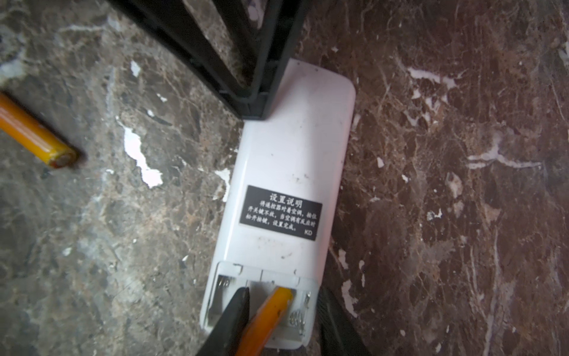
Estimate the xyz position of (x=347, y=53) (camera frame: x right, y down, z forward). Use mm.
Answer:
(41, -77, 125)

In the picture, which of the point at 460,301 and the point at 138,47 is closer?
the point at 138,47

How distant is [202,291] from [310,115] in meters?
0.101

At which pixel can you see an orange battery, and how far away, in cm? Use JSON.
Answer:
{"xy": [270, 314], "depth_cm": 8.4}

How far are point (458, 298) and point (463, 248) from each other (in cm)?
3.2

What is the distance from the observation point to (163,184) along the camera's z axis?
0.102 metres

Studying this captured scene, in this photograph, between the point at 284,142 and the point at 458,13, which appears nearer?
the point at 284,142

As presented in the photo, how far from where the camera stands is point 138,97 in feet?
0.333

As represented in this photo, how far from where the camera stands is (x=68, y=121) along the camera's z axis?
0.313ft

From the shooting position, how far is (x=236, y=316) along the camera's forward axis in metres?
0.072

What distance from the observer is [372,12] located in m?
0.130

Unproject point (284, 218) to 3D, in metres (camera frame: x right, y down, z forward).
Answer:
(0.001, 0.015, 0.095)

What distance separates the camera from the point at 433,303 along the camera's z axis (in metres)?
0.130

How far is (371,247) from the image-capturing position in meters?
0.123

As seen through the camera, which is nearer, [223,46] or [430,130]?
[223,46]

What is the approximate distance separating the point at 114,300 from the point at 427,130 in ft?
0.665

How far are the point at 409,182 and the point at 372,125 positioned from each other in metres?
0.042

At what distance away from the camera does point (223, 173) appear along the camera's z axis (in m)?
0.108
